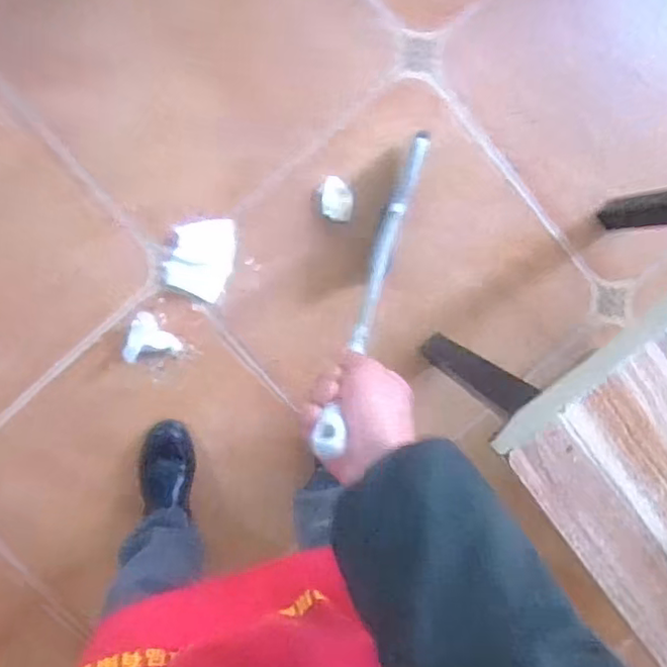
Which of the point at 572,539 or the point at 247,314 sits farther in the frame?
the point at 247,314

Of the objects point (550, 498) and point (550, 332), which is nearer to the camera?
point (550, 498)

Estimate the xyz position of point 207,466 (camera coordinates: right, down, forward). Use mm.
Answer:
(-252, 266, 1275)

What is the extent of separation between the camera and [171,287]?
3.875 feet

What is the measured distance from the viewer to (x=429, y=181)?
1192mm

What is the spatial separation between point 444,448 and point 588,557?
0.216 m

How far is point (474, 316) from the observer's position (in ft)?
4.102

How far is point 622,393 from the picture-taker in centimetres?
50.8

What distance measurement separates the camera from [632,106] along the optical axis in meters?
1.238

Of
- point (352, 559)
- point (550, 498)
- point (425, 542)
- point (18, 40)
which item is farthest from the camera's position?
point (18, 40)

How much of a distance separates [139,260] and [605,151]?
928mm

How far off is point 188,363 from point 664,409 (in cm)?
89.1

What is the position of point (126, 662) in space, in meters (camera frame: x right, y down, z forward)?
(-0.200, 0.318, 0.615)

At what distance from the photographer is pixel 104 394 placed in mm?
1207

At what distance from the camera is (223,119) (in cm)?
119.5

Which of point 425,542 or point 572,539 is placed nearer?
point 425,542

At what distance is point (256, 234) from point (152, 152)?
240mm

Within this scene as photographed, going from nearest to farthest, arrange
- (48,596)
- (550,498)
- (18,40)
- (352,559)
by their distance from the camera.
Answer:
(352,559), (550,498), (18,40), (48,596)

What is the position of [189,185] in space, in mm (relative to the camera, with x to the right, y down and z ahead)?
(-272, -280, 1202)

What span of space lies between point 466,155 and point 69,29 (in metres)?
0.745

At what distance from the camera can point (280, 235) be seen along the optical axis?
120.2 centimetres

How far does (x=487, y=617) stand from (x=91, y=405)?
3.379 feet

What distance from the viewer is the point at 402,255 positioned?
1220 millimetres
